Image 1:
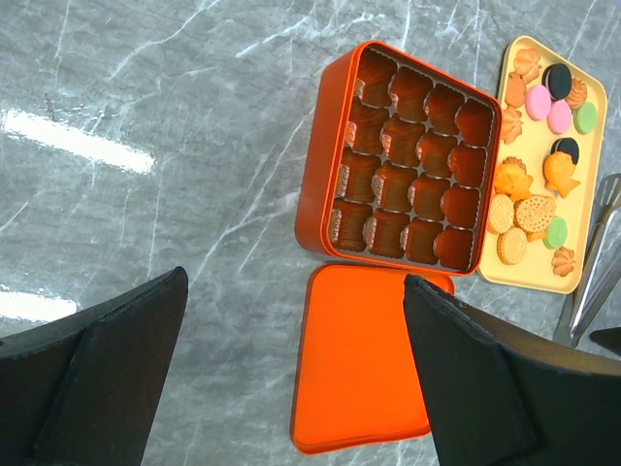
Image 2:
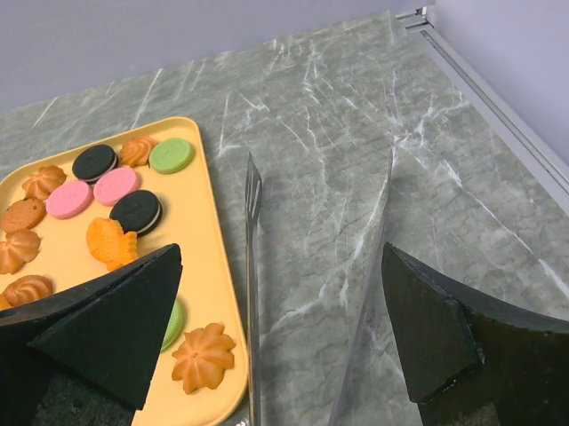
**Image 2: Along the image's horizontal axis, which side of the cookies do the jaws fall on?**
Right.

